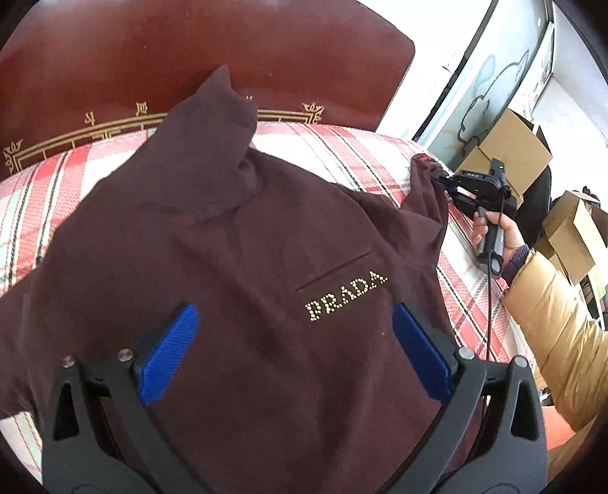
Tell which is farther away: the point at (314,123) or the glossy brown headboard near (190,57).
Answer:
The point at (314,123)
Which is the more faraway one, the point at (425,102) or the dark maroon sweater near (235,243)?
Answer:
The point at (425,102)
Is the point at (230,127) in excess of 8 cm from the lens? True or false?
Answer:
True
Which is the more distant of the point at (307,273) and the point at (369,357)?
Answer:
The point at (307,273)
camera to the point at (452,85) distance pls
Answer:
Roughly 45.9 cm
